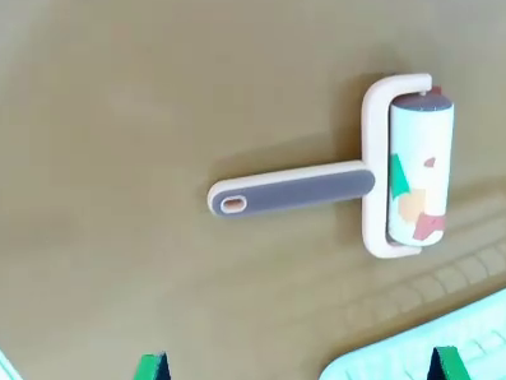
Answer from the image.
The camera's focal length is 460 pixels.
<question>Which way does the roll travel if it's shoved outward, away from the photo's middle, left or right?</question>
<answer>right</answer>
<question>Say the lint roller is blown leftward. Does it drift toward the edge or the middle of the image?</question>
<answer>the middle</answer>
